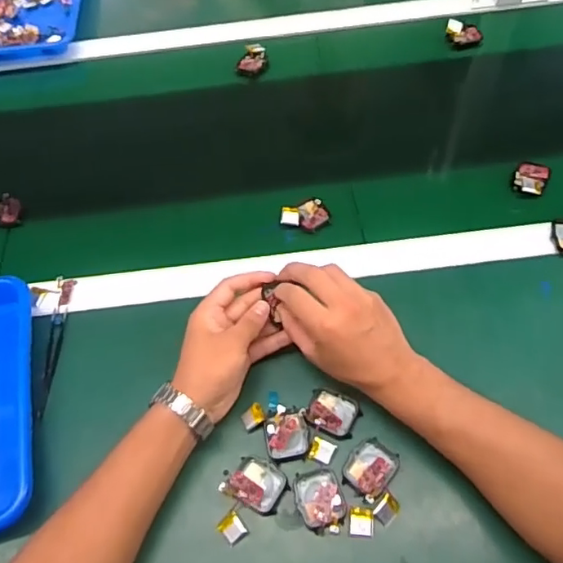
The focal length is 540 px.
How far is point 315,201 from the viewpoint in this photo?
617 millimetres

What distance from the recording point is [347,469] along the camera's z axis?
462 millimetres

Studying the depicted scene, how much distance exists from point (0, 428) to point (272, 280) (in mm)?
283

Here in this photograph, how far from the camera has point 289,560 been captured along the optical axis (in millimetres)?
434

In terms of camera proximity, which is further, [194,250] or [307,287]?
[194,250]

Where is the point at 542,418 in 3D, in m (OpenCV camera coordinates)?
(0.239, 0.125, 0.498)

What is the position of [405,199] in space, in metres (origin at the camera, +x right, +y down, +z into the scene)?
(0.255, -0.168, 1.113)

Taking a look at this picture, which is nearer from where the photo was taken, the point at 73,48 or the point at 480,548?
the point at 480,548

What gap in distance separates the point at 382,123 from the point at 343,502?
0.98 m

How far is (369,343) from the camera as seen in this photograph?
44.7 centimetres

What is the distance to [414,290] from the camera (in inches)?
22.00

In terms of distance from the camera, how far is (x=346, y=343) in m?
0.45

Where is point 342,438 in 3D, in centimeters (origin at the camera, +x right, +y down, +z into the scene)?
(5.3, 13.8, 47.8)

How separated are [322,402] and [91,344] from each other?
0.25 meters

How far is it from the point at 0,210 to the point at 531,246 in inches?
23.33

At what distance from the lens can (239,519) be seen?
45.0 cm

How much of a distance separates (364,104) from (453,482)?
96.0cm

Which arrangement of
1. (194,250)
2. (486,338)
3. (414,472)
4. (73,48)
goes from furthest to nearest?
1. (73,48)
2. (194,250)
3. (486,338)
4. (414,472)

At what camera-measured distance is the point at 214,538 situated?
0.44m

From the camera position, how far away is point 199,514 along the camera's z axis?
1.482 ft

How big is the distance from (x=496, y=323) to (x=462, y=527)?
190mm

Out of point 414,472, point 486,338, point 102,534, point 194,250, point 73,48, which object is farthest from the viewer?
point 73,48
